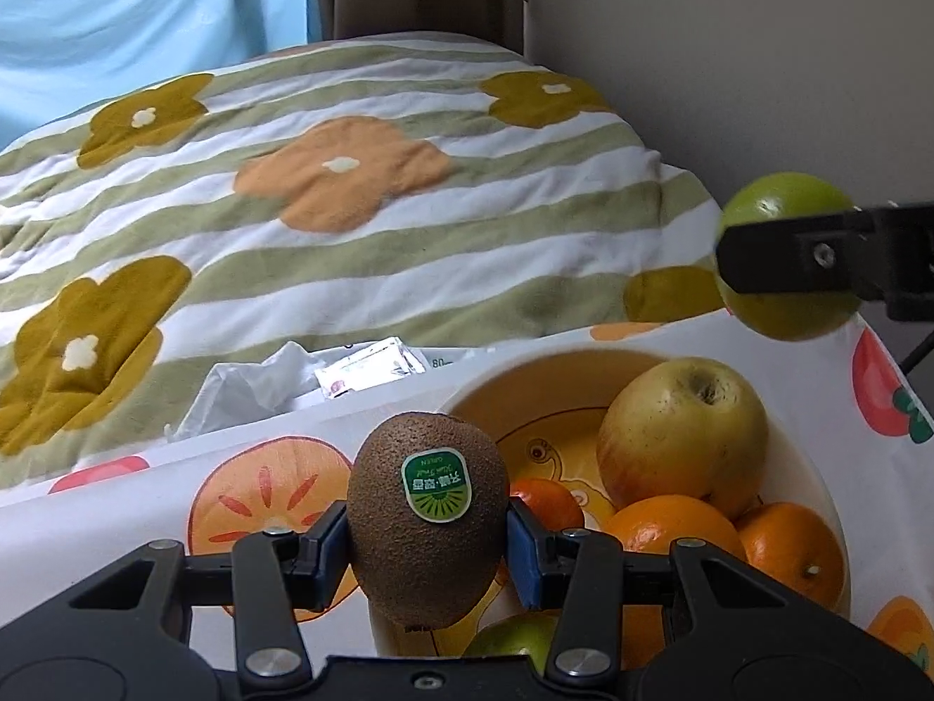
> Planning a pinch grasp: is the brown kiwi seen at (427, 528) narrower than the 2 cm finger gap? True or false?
false
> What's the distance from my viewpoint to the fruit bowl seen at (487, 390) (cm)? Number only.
21.4
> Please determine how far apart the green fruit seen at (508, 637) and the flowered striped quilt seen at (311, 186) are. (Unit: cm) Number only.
62.7
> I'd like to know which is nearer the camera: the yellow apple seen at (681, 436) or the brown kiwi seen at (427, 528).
brown kiwi
